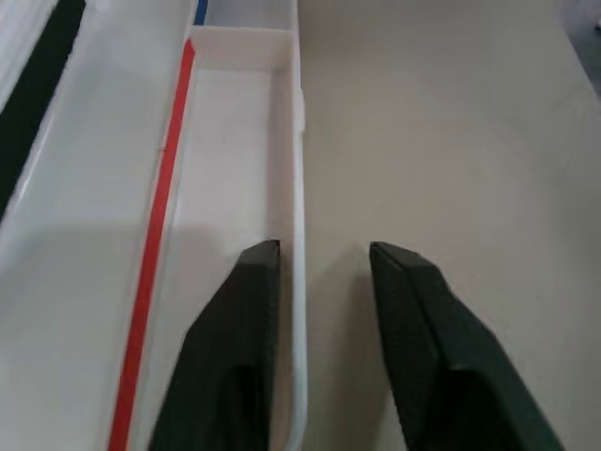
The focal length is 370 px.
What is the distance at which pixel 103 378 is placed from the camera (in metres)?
0.087

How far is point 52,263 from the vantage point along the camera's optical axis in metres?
0.098

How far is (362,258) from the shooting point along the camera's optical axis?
4.08 inches

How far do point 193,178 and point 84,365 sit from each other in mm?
59

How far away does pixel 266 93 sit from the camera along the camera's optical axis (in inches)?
5.25

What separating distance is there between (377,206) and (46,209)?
3.74 inches

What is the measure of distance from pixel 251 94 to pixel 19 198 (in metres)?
0.079

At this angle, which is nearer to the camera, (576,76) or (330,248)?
(330,248)

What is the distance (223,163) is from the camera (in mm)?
119

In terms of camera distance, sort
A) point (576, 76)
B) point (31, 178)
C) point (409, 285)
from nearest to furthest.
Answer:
point (409, 285), point (31, 178), point (576, 76)

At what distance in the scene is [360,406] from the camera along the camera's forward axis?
3.35 inches

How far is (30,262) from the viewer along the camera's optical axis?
97mm

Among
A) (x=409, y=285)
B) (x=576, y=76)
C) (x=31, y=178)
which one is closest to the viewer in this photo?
(x=409, y=285)

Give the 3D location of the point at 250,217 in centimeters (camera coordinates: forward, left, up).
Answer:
(11.2, 1.5, 0.3)

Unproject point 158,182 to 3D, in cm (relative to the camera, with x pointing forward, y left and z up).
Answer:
(11.3, 4.3, 1.4)

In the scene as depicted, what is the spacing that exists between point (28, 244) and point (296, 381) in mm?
80

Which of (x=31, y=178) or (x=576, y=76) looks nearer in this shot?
(x=31, y=178)

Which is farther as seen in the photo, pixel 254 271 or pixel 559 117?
pixel 559 117

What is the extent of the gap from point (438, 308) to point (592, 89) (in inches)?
5.56

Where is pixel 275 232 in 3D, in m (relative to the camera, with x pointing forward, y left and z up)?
(0.112, 0.007, -0.002)

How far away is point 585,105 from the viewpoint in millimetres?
144

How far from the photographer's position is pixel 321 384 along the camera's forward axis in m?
0.087

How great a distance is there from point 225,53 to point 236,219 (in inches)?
2.54
